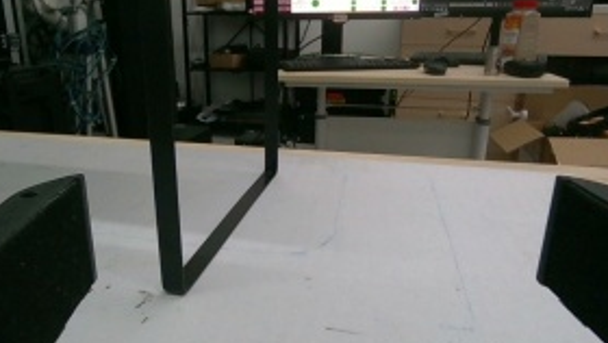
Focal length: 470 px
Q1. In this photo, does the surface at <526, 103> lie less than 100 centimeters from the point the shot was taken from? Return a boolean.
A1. false

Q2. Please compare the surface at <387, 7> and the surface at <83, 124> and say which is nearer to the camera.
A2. The surface at <387, 7> is nearer the lens.

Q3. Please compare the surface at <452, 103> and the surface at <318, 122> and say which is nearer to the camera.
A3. The surface at <318, 122> is nearer.

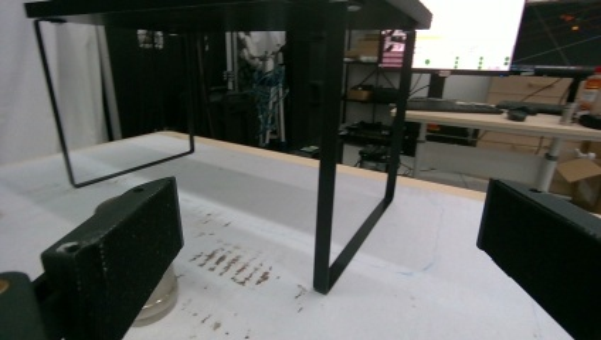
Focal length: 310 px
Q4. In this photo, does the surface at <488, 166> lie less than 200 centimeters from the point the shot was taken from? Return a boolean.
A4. true

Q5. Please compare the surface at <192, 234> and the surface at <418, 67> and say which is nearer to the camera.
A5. The surface at <192, 234> is nearer the lens.

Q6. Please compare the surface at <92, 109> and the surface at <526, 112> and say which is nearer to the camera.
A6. The surface at <526, 112> is nearer.

